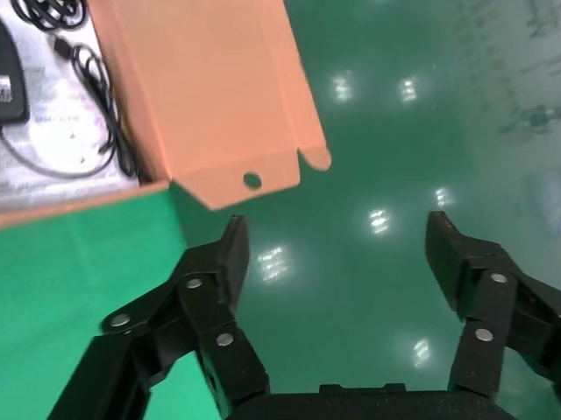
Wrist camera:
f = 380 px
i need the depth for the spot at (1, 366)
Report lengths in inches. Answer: approximately 13.5 inches
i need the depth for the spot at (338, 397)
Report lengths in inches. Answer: approximately 2.7 inches
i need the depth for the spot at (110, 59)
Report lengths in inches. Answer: approximately 17.0 inches
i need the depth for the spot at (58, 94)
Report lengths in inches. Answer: approximately 16.0 inches
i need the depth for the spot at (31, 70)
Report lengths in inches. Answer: approximately 15.6 inches
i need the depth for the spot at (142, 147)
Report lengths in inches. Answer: approximately 16.9 inches
